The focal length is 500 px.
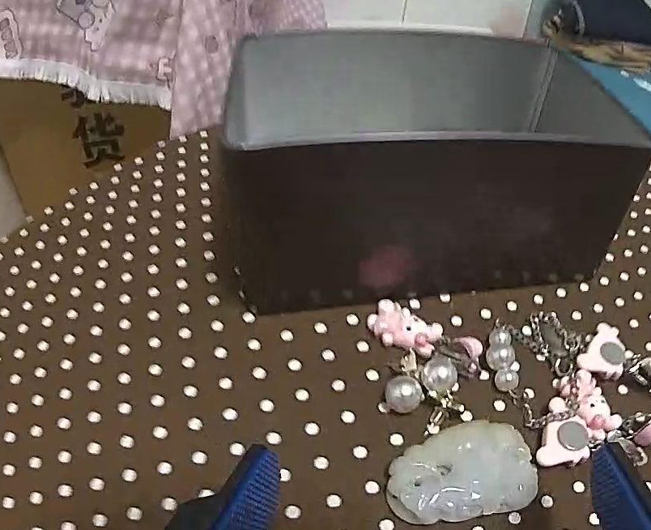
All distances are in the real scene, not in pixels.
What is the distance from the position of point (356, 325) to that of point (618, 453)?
0.332 feet

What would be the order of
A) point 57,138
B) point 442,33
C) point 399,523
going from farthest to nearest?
1. point 57,138
2. point 442,33
3. point 399,523

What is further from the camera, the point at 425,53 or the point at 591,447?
the point at 425,53

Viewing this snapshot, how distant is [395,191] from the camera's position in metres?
0.146

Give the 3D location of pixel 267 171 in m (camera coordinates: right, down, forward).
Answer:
(-0.016, -0.026, 0.136)

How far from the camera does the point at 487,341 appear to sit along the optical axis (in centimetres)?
16.8

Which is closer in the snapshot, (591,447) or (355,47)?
(591,447)

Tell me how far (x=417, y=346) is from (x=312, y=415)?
0.041 metres

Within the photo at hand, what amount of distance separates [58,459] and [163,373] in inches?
1.88

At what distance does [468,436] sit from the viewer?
0.134m

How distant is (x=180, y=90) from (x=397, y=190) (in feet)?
1.867

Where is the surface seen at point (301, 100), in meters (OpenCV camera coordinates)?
(-0.013, -0.074, 0.219)

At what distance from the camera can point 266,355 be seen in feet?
0.546

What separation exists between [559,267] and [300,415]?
113 millimetres

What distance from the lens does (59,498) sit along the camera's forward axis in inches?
5.10

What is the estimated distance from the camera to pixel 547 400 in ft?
0.492

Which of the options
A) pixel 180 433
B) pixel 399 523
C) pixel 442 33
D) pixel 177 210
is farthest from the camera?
pixel 177 210

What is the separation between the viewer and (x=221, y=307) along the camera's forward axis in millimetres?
182

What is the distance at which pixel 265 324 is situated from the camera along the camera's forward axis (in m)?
0.176

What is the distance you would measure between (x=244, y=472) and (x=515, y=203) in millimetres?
116

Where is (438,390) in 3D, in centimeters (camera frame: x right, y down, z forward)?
(3.5, 3.9, 15.0)

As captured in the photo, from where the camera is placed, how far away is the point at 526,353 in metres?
0.164

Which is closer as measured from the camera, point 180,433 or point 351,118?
point 180,433
